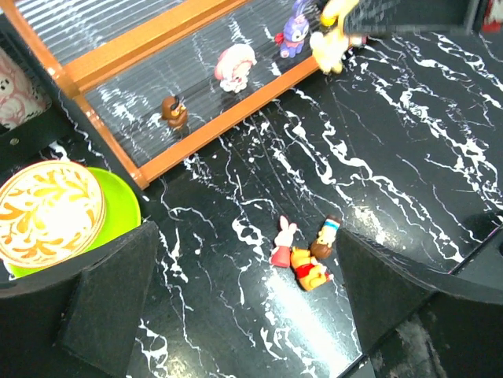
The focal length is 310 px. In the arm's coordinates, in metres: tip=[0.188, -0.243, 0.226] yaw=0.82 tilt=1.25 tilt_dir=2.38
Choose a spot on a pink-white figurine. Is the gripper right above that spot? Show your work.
Pink-white figurine: at (236, 61)
Spot straight below the gripper: (243, 279)
Gap right in the picture ≈ -0.013 m
Gap up in the picture ≈ 0.248 m
Picture right, in the arm's axes = (cos(yaw), sin(yaw)) = (cos(0.82), sin(0.82)) = (0.682, 0.731)
Picture up, in the arm's axes = (-sin(yaw), cos(yaw)) = (-0.731, 0.682)
Move = gap right * picture right + gap up * picture up = -0.013 * (0.682, 0.731) + 0.248 * (-0.731, 0.682) = (-0.190, 0.160) m
New position = tip + move = (0.188, -0.243) + (-0.190, 0.160) = (-0.002, -0.083) m
Length of the move = sqrt((-0.190)^2 + 0.160^2) = 0.248 m
Lined up (within 0.02 m)? 0.248 >= 0.02, so no
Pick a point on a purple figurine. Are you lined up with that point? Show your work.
Purple figurine: at (291, 39)
Spot straight below the gripper: (243, 279)
Gap right in the picture ≈ 0.059 m
Gap up in the picture ≈ 0.306 m
Picture right, in the arm's axes = (cos(yaw), sin(yaw)) = (cos(0.82), sin(0.82)) = (0.682, 0.731)
Picture up, in the arm's axes = (-sin(yaw), cos(yaw)) = (-0.731, 0.682)
Move = gap right * picture right + gap up * picture up = 0.059 * (0.682, 0.731) + 0.306 * (-0.731, 0.682) = (-0.183, 0.252) m
New position = tip + move = (0.188, -0.243) + (-0.183, 0.252) = (0.005, 0.009) m
Length of the move = sqrt((-0.183)^2 + 0.252^2) = 0.311 m
Lined up (within 0.02 m)? 0.311 >= 0.02, so no
